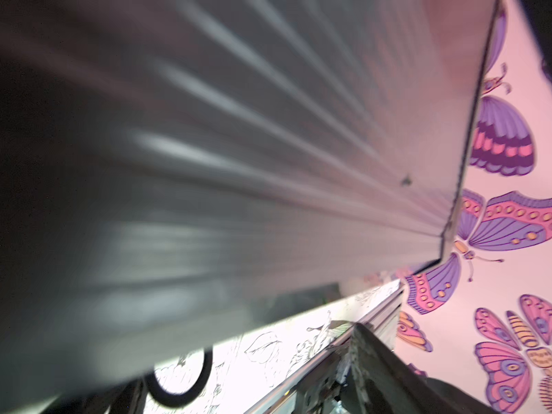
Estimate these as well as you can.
> Which of the surface at column 436, row 283 and the surface at column 151, row 345 is the camera farther from?
The surface at column 436, row 283.
> Is it the surface at column 512, row 211 or the surface at column 179, row 393 that's farther from the camera?
The surface at column 512, row 211.
> What's the depth to the surface at column 132, row 388?
7.7 centimeters.
> Report the depth value at the surface at column 362, row 365.
8.9 centimeters.
> Distance of the surface at column 179, row 393 relative to the surface at column 512, row 211?
57.7 centimeters.
